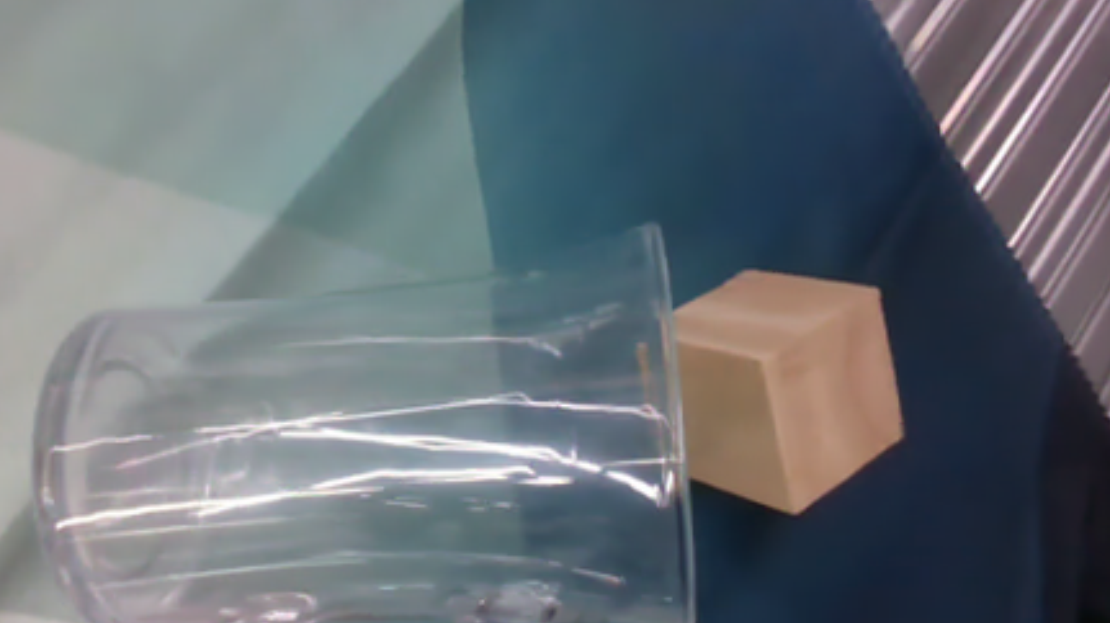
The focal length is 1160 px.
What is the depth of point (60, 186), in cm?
29.4
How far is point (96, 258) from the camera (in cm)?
30.1
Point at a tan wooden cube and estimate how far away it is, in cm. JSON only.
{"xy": [781, 335], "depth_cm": 38.1}
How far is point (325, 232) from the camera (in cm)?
33.8
